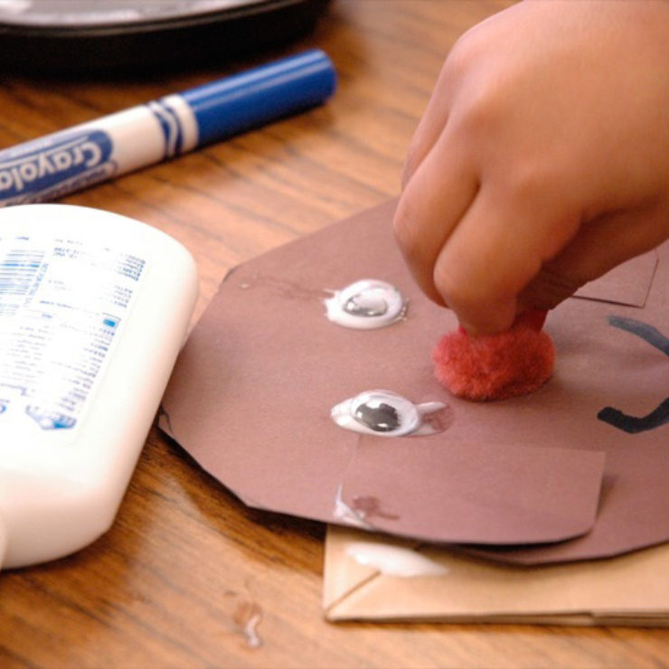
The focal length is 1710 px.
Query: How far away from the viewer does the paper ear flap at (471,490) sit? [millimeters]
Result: 337
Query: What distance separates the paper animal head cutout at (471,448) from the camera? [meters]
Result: 0.349
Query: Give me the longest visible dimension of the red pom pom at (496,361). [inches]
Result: 1.0
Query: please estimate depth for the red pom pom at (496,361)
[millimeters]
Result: 363
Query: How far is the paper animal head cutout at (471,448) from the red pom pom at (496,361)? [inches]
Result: 0.9
